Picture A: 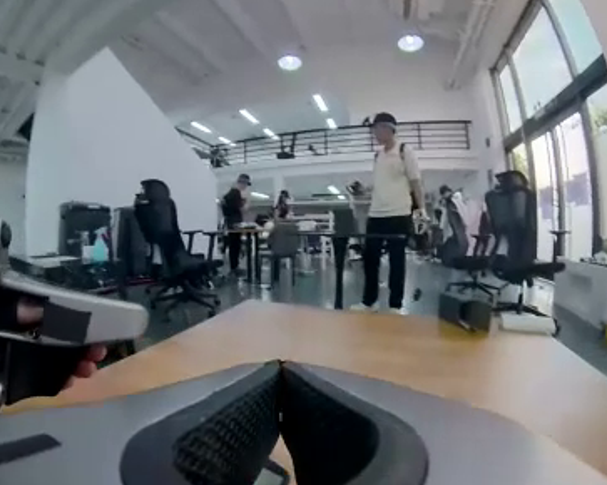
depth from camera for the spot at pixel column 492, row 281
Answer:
roughly 2.61 m
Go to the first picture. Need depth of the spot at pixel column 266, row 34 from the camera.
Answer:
roughly 5.16 m
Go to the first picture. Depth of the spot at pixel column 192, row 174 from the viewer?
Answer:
roughly 4.72 m
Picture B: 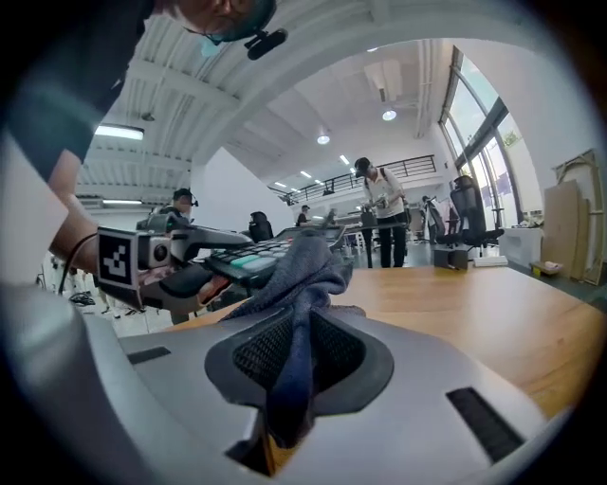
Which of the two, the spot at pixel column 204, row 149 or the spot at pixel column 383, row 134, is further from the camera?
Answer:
the spot at pixel column 383, row 134
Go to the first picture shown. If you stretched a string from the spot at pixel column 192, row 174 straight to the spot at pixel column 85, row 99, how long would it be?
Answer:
roughly 2.63 m
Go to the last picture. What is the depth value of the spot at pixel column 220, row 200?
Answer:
roughly 2.93 m
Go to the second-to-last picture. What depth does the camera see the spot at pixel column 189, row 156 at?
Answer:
roughly 4.62 m
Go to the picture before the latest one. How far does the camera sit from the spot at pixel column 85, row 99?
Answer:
roughly 2.14 m
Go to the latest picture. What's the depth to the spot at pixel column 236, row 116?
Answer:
roughly 1.46 m
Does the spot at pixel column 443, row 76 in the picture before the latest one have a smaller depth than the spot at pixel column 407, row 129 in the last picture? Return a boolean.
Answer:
false
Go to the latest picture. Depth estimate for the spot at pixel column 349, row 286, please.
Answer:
roughly 0.53 m
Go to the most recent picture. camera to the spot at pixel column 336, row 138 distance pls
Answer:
roughly 5.89 m
